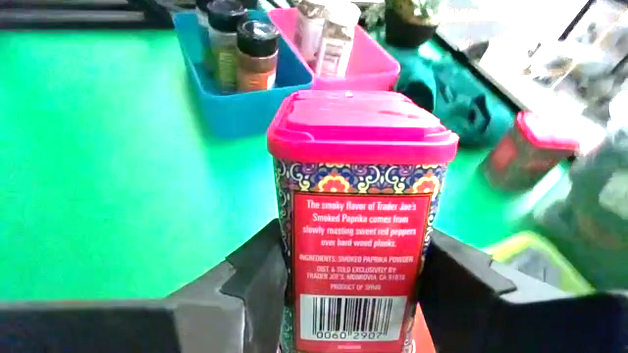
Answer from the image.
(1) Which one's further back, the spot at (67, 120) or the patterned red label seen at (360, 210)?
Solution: My answer is the spot at (67, 120).
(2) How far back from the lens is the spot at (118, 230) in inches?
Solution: The spot at (118, 230) sits about 11.1 inches away.
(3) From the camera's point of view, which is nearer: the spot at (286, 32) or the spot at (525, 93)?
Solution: The spot at (286, 32), I think.
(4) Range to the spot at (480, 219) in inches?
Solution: 14.3 inches or so.
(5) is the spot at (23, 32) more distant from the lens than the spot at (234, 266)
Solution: yes
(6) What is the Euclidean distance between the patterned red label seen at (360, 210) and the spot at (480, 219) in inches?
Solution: The distance is about 13.3 inches.
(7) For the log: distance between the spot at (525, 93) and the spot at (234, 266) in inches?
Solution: Estimated: 112.2 inches.
